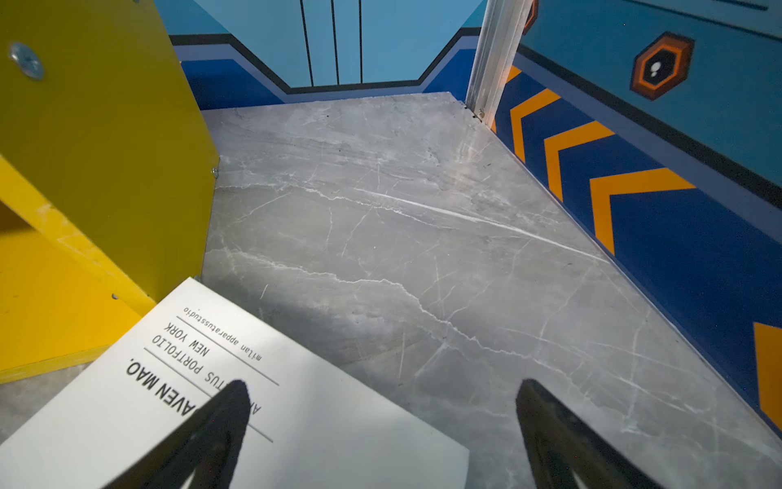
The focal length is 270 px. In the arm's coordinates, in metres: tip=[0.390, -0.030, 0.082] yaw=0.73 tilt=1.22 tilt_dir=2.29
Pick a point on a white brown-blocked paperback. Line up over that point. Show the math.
White brown-blocked paperback: at (317, 423)
Going straight down, the gripper lands at: (376, 425)
Offset right in the picture ≈ -0.027 m
Offset up in the picture ≈ 0.000 m
Picture right, in the arm's axes = (cos(yaw), sin(yaw)) = (cos(0.73), sin(0.73)) = (0.745, 0.667)
Picture up, in the arm's axes = (-sin(yaw), cos(yaw)) = (-0.667, 0.745)
Move = offset right × picture right + offset up × picture up = -0.027 × (0.745, 0.667) + 0.000 × (-0.667, 0.745) = (-0.020, -0.018) m
Target = tip + move = (0.390, -0.030) + (-0.020, -0.018) = (0.370, -0.048) m
Distance to move = √((-0.020)² + (-0.018)²) = 0.027 m
Lined up before the move (within 0.02 m)? 0.027 ≥ 0.02, so no
